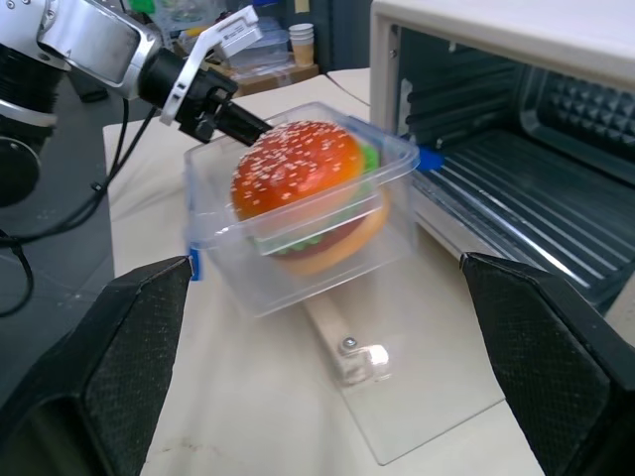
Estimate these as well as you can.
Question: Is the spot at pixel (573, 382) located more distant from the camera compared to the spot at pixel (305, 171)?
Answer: No

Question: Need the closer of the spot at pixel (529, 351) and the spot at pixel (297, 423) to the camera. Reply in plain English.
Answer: The spot at pixel (529, 351) is the nearer one.

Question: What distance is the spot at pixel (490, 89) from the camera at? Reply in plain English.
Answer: Roughly 393 millimetres from the viewpoint.

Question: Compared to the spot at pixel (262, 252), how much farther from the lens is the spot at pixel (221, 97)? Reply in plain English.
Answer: 121 millimetres behind.

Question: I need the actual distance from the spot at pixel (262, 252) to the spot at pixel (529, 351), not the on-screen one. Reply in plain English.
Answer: Best guess: 155 millimetres.

